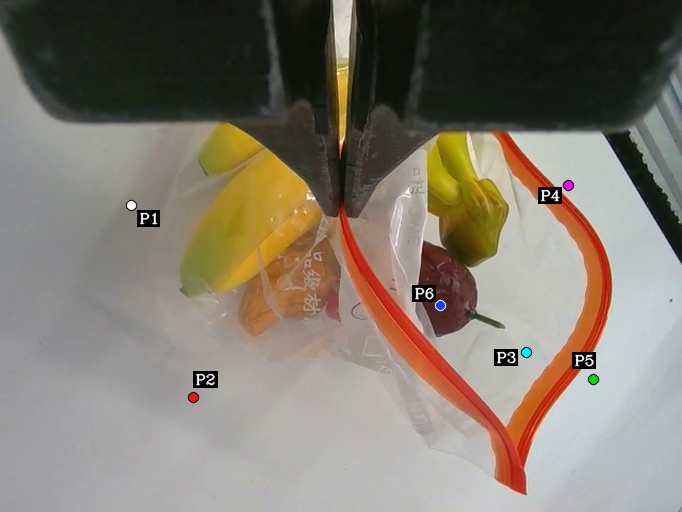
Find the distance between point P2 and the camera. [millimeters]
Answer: 317mm.
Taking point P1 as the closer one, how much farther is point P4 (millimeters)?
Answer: 114mm.
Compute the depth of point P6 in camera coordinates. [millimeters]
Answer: 229mm.
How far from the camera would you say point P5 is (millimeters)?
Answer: 462mm.
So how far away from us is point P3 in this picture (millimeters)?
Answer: 403mm.
